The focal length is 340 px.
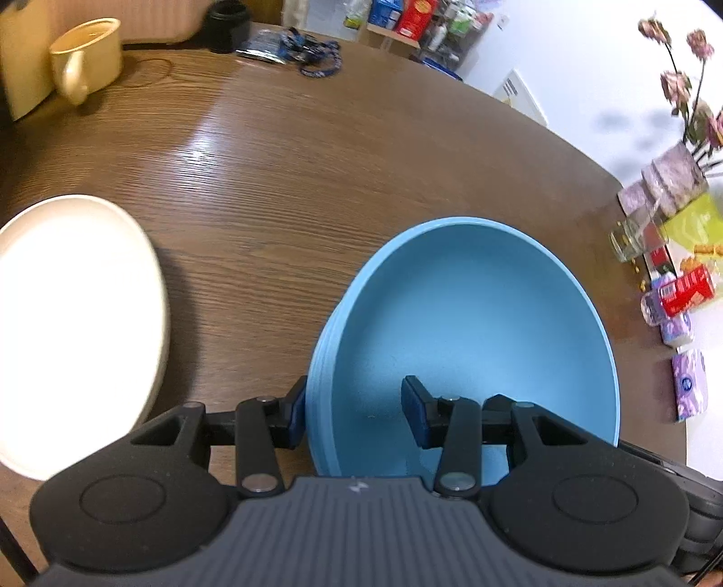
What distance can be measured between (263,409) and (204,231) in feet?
0.687

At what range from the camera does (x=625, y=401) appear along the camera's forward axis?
1.231ft

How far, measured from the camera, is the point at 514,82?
118.7 cm

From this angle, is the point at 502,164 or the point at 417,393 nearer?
the point at 417,393

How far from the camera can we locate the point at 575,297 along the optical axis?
15.2 centimetres

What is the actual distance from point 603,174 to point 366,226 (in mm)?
748

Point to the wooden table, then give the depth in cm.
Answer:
[280,180], 30.5 cm

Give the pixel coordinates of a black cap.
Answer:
(227, 22)

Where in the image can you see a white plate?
(68,325)

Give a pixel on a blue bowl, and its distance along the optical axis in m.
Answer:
(470, 325), 0.180 m

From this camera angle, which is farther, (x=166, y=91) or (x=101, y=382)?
(x=166, y=91)

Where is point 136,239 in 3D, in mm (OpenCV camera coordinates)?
(-153, -42, 191)

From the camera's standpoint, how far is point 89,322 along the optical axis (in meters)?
0.194

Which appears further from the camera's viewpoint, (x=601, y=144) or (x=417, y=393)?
(x=601, y=144)

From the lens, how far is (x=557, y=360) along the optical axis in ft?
0.545

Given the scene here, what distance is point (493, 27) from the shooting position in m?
1.336

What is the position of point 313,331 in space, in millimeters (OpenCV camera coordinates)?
(-37, 24, 262)

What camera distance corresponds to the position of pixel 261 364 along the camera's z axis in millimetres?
239

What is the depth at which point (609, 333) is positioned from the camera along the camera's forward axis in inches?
16.09

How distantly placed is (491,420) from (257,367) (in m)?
0.181

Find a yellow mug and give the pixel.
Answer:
(86,56)

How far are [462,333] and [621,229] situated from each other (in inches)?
21.68

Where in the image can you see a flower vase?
[678, 176]
